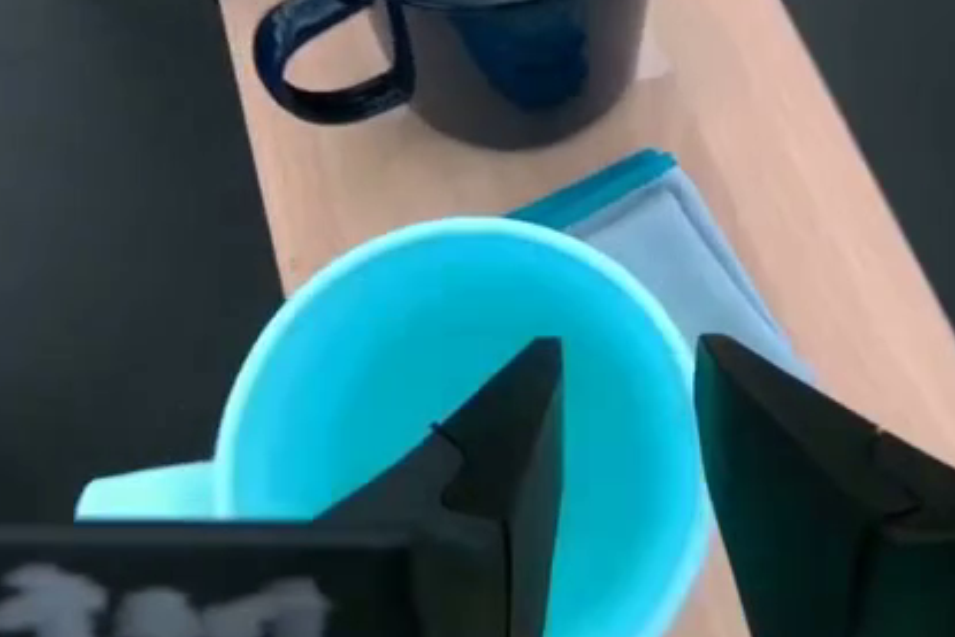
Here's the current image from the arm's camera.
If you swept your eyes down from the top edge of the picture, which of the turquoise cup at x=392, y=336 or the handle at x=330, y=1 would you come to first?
the handle

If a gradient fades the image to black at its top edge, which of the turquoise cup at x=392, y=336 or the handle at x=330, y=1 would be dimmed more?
the handle

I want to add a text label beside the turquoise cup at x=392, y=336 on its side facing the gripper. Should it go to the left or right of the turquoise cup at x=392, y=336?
right

